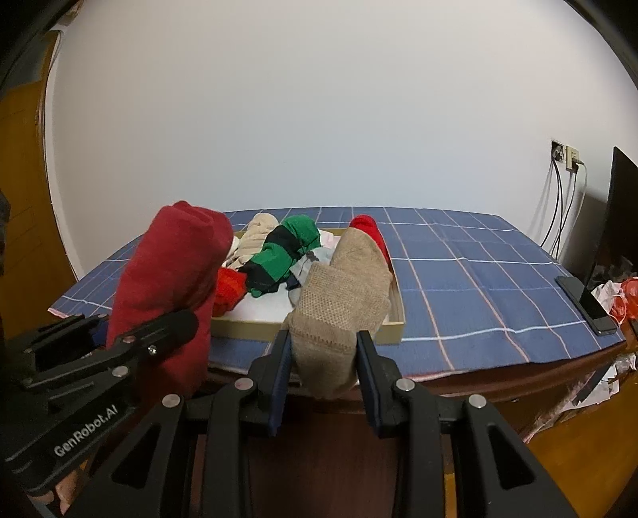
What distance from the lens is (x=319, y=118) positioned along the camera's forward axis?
549mm

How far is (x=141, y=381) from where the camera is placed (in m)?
0.088

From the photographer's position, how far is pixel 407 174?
60.1 cm

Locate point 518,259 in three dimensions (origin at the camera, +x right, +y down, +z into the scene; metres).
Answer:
(0.381, -0.020, 0.375)

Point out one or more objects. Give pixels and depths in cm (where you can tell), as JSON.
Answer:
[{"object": "phone", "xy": [585, 302]}, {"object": "beige knitted garment", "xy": [339, 294], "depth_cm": 11.8}, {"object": "blue checked cloth", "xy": [478, 279], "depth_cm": 33.2}, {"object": "dark red garment", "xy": [172, 271], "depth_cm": 10.6}]

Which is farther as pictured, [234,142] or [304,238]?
[234,142]

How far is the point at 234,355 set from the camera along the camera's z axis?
0.715ft

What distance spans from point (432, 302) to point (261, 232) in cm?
27.4

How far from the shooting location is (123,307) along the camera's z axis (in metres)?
0.094

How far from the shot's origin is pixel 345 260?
5.50 inches

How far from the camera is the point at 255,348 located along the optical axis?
0.227 m

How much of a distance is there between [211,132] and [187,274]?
0.670 meters

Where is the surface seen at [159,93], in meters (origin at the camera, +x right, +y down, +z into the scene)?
(-0.521, -0.562, 0.501)

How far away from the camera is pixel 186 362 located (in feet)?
0.386

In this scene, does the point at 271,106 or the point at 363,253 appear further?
the point at 271,106

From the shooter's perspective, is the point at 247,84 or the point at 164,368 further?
the point at 247,84

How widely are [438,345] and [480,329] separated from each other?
6.4cm

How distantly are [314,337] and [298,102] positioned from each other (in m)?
0.627
